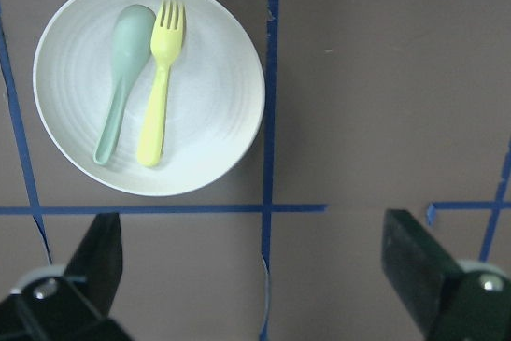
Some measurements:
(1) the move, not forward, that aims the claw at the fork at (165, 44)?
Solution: 62mm left and 54mm up
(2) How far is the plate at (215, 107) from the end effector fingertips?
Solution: 249mm
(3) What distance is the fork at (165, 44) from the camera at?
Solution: 365mm
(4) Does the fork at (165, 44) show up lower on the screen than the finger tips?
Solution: no
